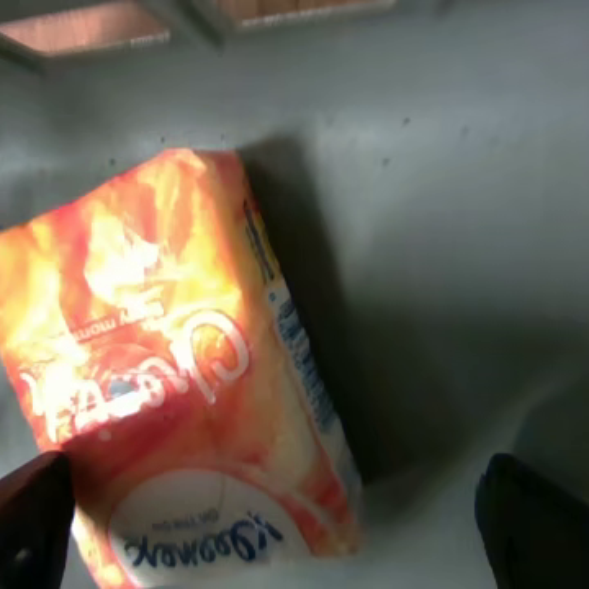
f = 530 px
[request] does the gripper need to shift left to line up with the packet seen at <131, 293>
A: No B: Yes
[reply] B
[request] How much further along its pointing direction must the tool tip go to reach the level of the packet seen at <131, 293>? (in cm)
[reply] 0.7 cm
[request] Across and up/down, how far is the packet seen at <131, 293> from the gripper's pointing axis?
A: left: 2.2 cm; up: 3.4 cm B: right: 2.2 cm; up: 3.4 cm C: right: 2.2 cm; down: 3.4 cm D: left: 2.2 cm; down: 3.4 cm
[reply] A
